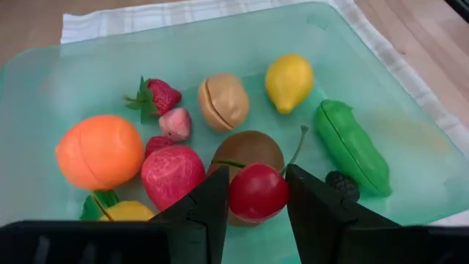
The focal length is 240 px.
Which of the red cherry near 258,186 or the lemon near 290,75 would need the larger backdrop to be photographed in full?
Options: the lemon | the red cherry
the lemon
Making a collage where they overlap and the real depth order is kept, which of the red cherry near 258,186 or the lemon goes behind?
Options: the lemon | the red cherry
the lemon
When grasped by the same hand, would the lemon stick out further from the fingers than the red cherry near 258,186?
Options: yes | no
yes
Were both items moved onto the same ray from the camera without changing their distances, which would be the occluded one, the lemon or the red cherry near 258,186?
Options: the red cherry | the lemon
the lemon
